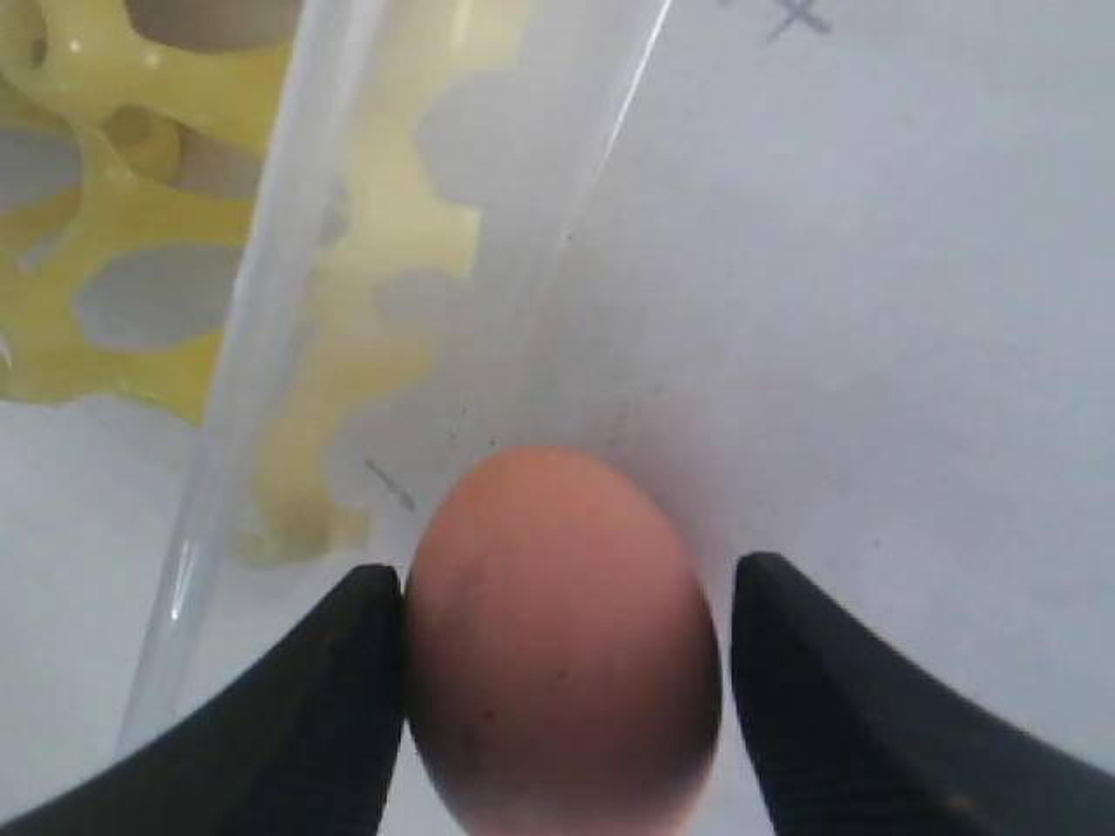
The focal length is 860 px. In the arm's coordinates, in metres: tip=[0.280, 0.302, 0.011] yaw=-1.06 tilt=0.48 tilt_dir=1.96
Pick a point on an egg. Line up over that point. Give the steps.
Egg: pixel (561, 636)
Spot straight below the gripper: (565, 624)
Gap right in the picture ≈ 0.008 m
Gap up in the picture ≈ 0.010 m
Picture right, in the arm's axes = (cos(yaw), sin(yaw)) = (cos(-1.06), sin(-1.06)) = (0.489, -0.872)
Picture up, in the arm's axes = (-sin(yaw), cos(yaw)) = (0.872, 0.489)
Move = gap right × picture right + gap up × picture up = 0.008 × (0.489, -0.872) + 0.010 × (0.872, 0.489) = (0.013, -0.002) m
Goal = tip + move = (0.280, 0.302) + (0.013, -0.002) = (0.293, 0.300) m
Length of the move = √(0.013² + (-0.002)²) = 0.013 m
Lined up already (within 0.02 m)? 0.013 < 0.02, so yes
